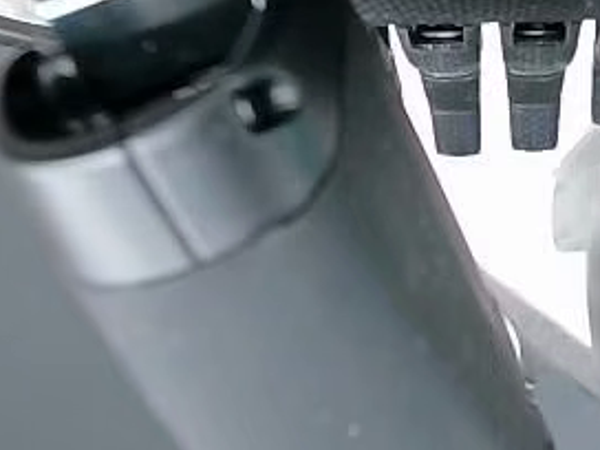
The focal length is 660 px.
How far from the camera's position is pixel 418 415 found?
2.85 inches

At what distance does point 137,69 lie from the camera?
0.06 m

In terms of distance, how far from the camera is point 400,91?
0.237 ft

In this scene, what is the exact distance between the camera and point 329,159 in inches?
2.42

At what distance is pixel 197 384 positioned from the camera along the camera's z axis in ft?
0.22

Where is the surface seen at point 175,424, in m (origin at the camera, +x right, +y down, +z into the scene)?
(-0.012, 0.020, 0.071)

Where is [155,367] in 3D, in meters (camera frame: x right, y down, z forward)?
(-0.013, 0.013, 0.067)

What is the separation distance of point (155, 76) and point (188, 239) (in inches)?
0.57

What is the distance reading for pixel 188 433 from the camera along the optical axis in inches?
2.79

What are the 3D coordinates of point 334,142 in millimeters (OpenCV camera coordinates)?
(3, -8, 62)

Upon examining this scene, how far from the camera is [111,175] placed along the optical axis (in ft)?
0.19

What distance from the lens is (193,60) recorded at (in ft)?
0.20

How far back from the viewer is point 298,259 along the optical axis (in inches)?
2.47

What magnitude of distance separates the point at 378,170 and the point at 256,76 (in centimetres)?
1.5
